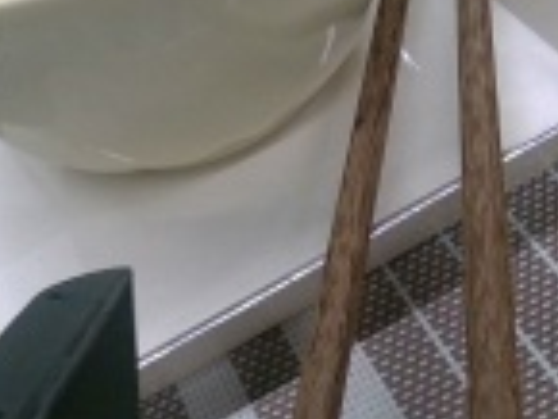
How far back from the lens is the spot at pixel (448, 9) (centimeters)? 20.1 cm
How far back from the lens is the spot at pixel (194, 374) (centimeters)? 15.9 cm
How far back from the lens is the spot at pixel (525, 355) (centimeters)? 14.1 cm
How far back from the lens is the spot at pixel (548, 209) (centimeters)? 15.9 cm
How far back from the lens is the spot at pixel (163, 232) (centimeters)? 18.1 cm
